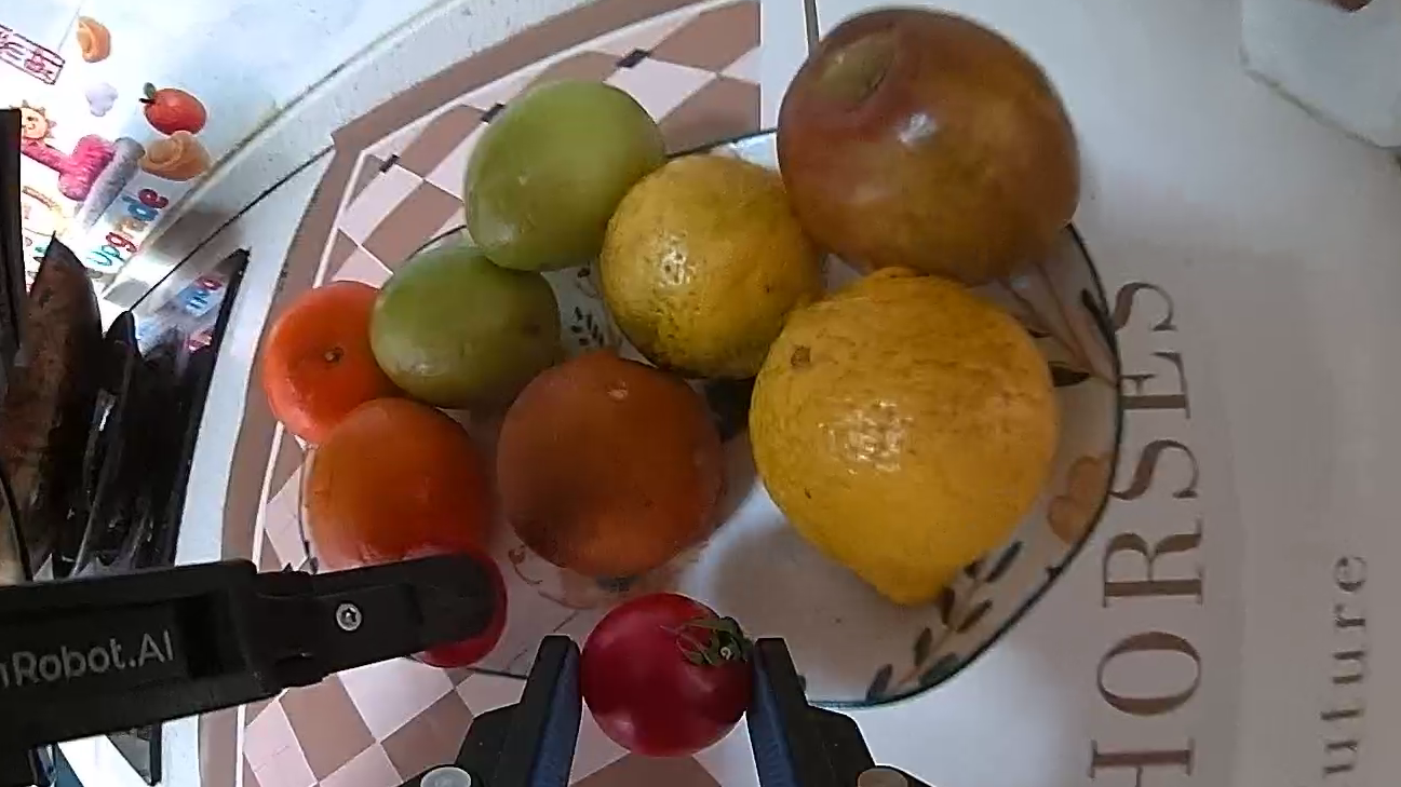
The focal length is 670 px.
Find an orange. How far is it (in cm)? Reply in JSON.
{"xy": [608, 447], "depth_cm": 14.2}
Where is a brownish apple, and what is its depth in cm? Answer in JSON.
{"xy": [926, 139], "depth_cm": 10.1}
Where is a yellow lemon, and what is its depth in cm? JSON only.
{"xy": [902, 412], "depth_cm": 10.4}
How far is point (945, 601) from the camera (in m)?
0.14
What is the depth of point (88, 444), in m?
0.34
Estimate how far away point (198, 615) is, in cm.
6.9
